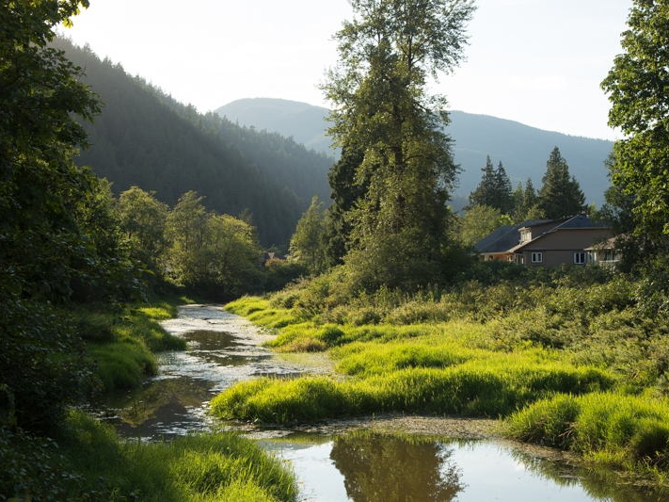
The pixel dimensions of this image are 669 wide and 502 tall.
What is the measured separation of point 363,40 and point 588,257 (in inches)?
1682

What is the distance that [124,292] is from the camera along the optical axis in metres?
6.64

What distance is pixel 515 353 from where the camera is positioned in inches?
639

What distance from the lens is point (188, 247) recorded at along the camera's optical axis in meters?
78.6

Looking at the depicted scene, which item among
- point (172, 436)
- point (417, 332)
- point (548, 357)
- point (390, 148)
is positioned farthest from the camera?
point (390, 148)

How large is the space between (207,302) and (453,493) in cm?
6197

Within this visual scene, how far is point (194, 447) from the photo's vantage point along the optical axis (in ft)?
28.1

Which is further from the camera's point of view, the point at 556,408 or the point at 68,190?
the point at 556,408

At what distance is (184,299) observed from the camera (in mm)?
62667

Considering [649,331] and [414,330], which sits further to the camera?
[414,330]

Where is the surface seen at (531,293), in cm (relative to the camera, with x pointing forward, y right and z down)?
(2139, 740, 159)

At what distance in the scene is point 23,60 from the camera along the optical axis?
5.90 metres

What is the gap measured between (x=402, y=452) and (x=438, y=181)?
88.6ft

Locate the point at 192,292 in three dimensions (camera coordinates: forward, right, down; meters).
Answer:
(71.30, -17.78, 5.18)

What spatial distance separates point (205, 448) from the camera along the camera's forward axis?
8528 mm

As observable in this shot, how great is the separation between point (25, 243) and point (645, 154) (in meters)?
16.7

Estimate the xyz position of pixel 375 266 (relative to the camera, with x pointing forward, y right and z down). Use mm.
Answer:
(31322, 2280, 827)

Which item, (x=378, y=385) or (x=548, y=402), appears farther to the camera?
(x=378, y=385)

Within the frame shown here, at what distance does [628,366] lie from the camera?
12.8 metres

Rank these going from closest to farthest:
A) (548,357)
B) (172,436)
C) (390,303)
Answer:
(172,436) → (548,357) → (390,303)

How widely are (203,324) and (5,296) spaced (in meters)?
29.8

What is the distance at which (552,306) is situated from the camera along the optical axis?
18.9 m

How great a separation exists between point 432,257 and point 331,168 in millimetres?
25864
